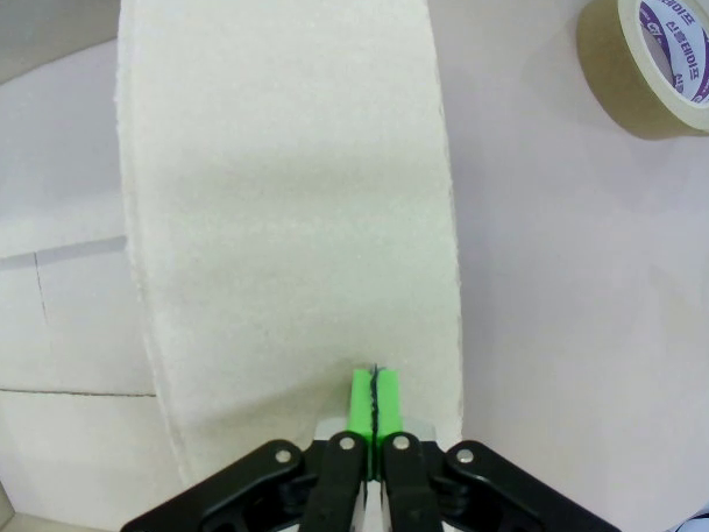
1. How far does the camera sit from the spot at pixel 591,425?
Approx. 9.8 inches.
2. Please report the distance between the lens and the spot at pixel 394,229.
Approx. 5.0 inches.
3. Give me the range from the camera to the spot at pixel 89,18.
Approx. 7.5 inches.
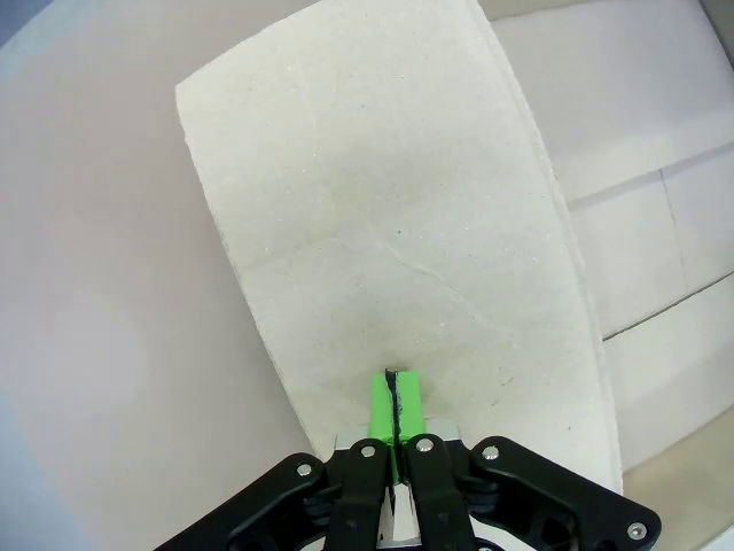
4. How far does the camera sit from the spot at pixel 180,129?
Approx. 9.5 inches.
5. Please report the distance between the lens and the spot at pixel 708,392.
Approx. 9.7 inches.
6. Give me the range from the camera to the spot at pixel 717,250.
Approx. 9.1 inches.
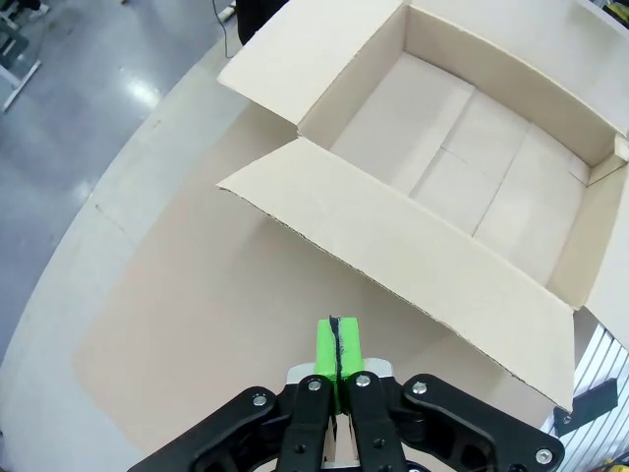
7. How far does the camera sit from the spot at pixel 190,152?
Approx. 60.1 inches.
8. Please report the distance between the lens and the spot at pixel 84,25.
Approx. 76.8 inches.
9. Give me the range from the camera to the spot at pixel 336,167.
Approx. 13.2 inches.
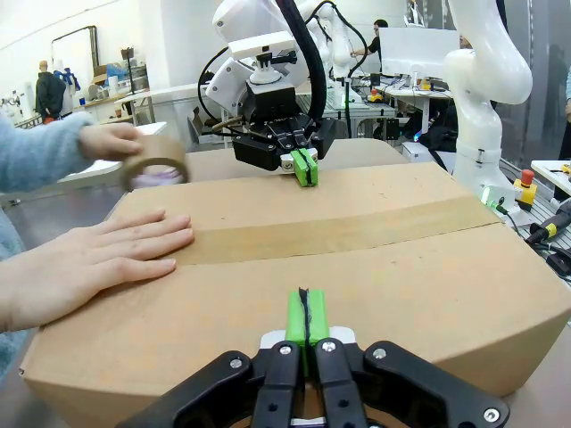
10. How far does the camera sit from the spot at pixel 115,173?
Approx. 33.5 inches.
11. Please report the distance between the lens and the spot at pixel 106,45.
Approx. 153.9 inches.
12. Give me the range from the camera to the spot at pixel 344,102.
Approx. 83.4 inches.
